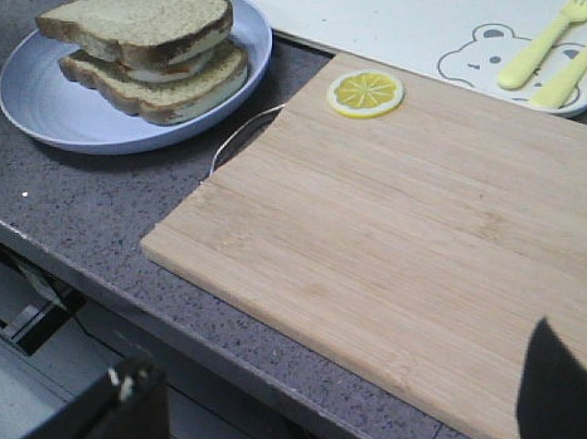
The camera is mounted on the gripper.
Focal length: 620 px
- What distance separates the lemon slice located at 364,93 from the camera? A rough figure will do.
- I'd say 0.47 m.
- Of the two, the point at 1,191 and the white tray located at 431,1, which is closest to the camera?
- The point at 1,191 is closest.
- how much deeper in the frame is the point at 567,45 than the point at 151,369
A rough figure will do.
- 0.40 m behind.
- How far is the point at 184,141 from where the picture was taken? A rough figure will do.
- Roughly 0.49 m from the viewpoint.
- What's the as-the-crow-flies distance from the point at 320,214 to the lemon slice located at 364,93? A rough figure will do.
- That's roughly 0.12 m.
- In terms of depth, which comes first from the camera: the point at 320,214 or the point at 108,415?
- The point at 108,415.
